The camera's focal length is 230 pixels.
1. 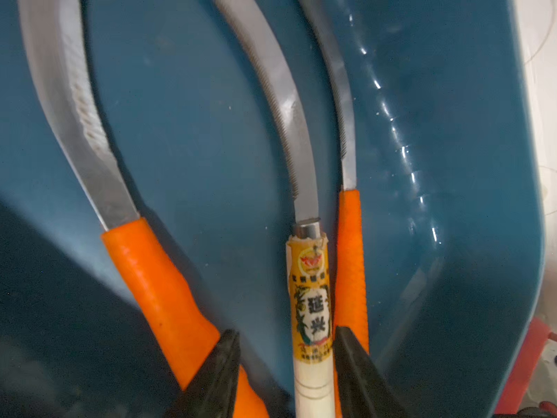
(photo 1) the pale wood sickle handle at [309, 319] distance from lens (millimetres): 121
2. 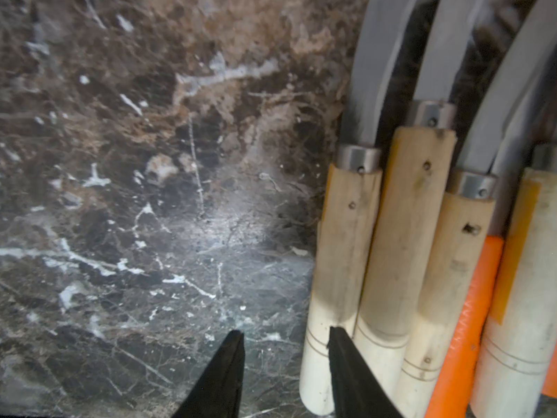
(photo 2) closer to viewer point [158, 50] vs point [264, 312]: point [158, 50]
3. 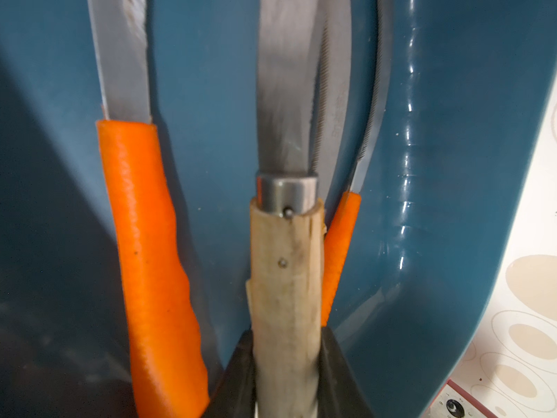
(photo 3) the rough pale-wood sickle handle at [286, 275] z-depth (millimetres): 62
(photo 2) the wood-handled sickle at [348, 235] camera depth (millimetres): 91
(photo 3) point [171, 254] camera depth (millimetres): 89
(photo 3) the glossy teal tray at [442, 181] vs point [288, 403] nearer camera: point [288, 403]
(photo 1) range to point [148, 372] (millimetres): 105
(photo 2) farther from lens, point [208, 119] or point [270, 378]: point [270, 378]
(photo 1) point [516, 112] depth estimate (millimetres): 117
